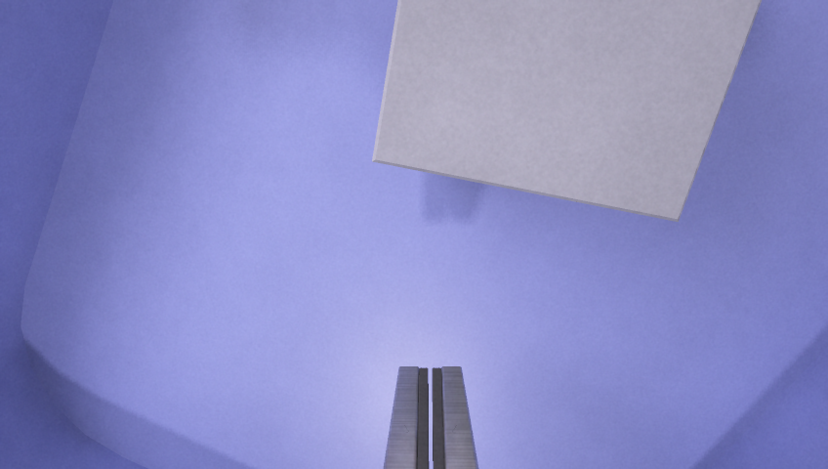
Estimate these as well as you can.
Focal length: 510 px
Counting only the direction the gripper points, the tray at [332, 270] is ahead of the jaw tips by 4 centimetres.
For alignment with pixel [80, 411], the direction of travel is left.
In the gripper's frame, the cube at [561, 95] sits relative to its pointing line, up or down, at 6 centimetres up.
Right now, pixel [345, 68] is 8 centimetres from the gripper tips.
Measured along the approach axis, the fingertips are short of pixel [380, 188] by 5 centimetres.
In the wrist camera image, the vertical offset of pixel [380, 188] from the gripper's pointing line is 2 centimetres up.
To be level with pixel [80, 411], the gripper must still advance 3 centimetres.
